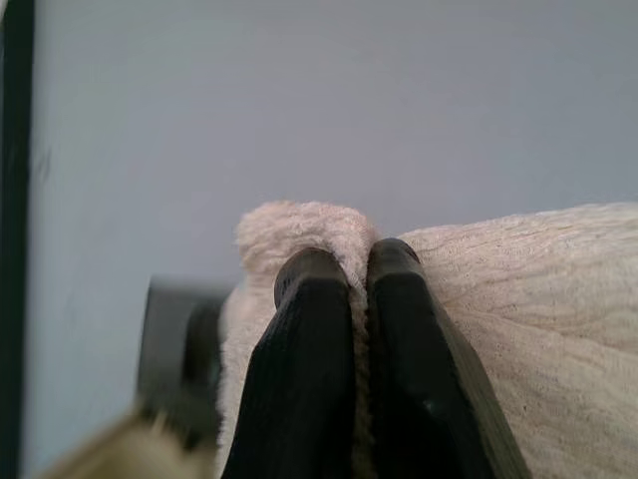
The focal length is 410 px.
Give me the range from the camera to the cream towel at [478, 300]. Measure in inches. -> about 3.7 inches
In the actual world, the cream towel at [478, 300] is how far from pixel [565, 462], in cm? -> about 3.4 centimeters
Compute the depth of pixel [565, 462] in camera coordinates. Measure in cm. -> about 7.6 centimeters
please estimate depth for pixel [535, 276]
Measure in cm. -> about 9.0 centimeters
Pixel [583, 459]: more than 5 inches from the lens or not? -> no
